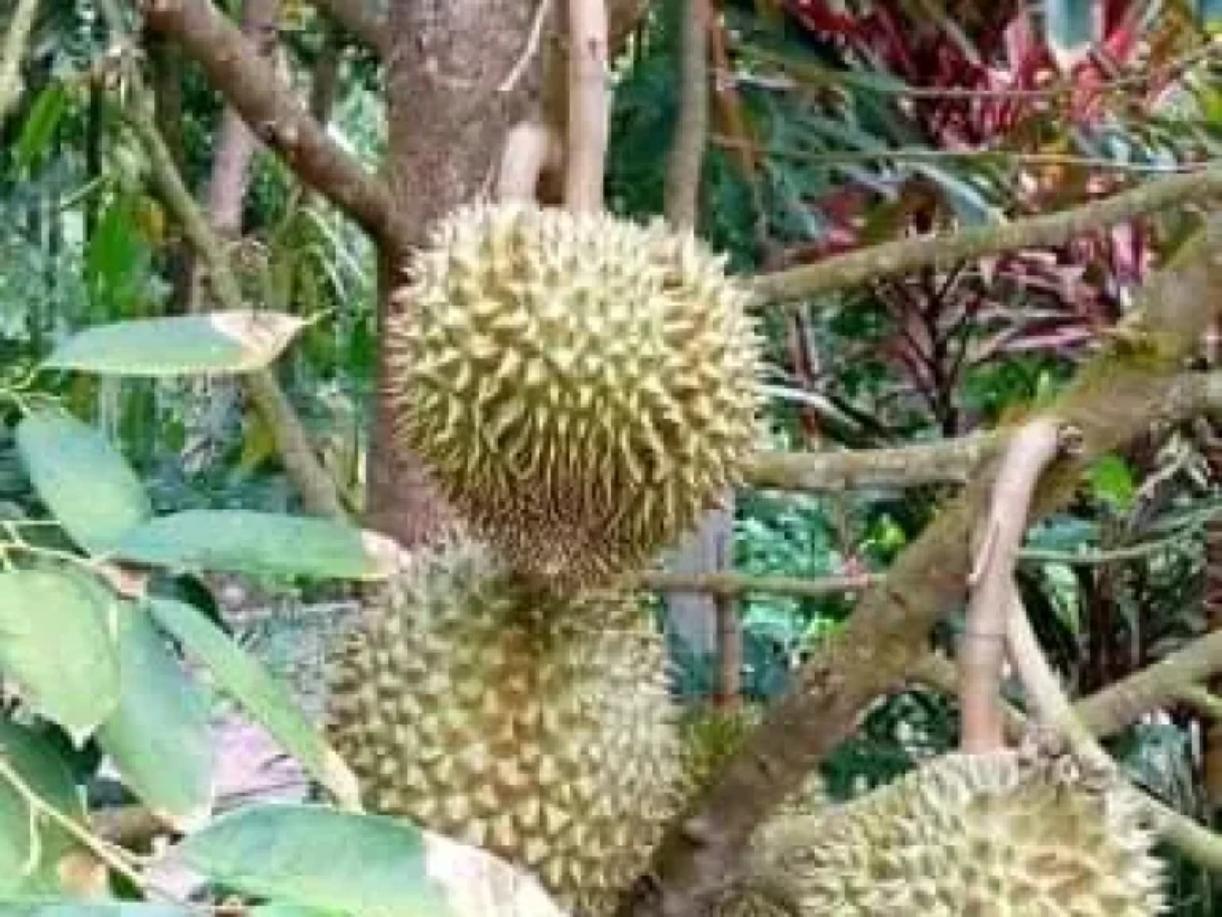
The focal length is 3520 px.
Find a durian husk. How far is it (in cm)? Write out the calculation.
Pixel: (575, 384)
Opposite edges: (435, 228), (699, 518)
Span in the image = sqrt((699 - 435)^2 + (518 - 228)^2) = 392 px
Actual span ≈ 21.0 cm
Depth = focal length * actual span / span in the image = 3520 * 21.0 / 392 = 188.6 cm
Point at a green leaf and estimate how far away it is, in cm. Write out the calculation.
Pixel: (258, 545)
Opposite edges: (121, 538), (392, 554)
Span in the image = sqrt((392 - 121)^2 + (554 - 538)^2) = 271 px
Actual span ≈ 11.8 cm
Depth = focal length * actual span / span in the image = 3520 * 11.8 / 271 = 153.3 cm
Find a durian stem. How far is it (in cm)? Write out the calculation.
Pixel: (998, 583)
Opposite edges: (969, 752), (1030, 424)
Span in the image = sqrt((1030 - 969)^2 + (752 - 424)^2) = 334 px
Actual span ≈ 16.0 cm
Depth = focal length * actual span / span in the image = 3520 * 16.0 / 334 = 168.6 cm
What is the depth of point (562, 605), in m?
1.95
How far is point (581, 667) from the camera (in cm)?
192.9
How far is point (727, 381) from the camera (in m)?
1.90
